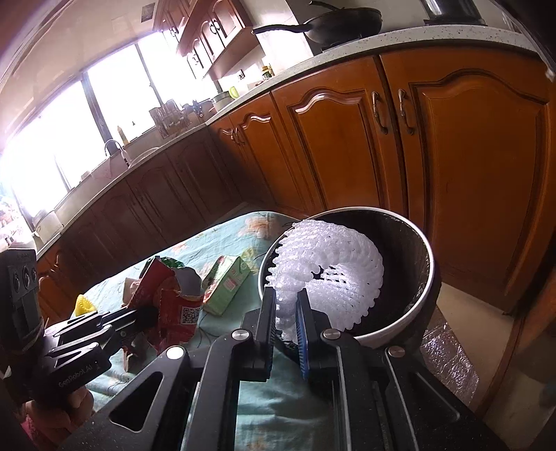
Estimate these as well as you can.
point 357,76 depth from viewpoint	36.2 centimeters
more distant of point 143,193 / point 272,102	point 143,193
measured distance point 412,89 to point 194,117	167.9 centimeters
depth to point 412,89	29.0 centimeters
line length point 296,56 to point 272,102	37.5 centimeters
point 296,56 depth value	71.3 centimeters
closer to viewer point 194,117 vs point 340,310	point 340,310
